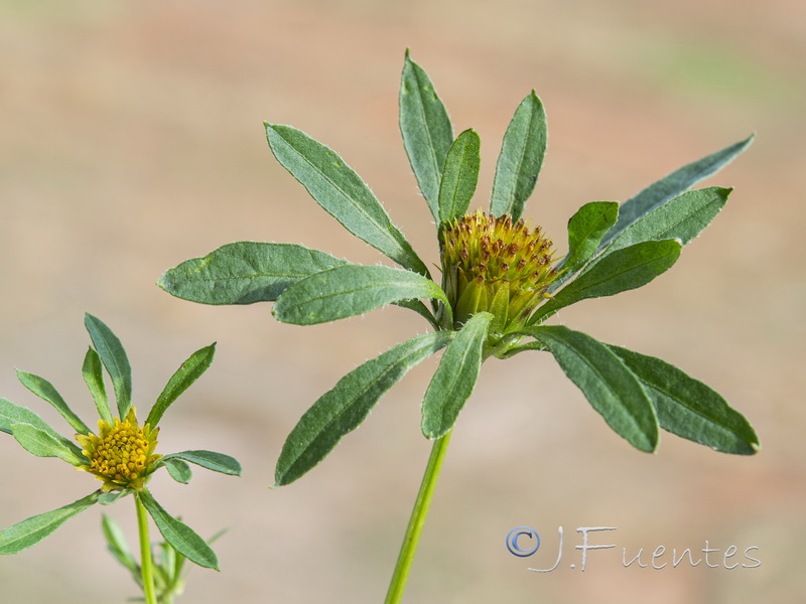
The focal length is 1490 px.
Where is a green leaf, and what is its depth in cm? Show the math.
Location: (244, 272)
Endpoints: (157, 284), (343, 260)
Apparent size = √((343 − 157)² + (284 − 260)²) = 188 px
True size ≈ 2.0 cm
Depth = focal length × true size ÷ apparent size = 1490 × 2.0 ÷ 188 = 15.9 cm
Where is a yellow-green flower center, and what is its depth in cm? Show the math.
Location: (496, 268)
Endpoints: (445, 224), (537, 304)
Apparent size = √((537 − 445)² + (304 − 224)²) = 122 px
True size ≈ 1.4 cm
Depth = focal length × true size ÷ apparent size = 1490 × 1.4 ÷ 122 = 17.1 cm
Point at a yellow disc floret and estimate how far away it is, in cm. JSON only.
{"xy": [120, 453], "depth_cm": 17.3}
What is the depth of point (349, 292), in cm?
15.5
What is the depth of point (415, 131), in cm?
18.6
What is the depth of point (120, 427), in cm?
17.7
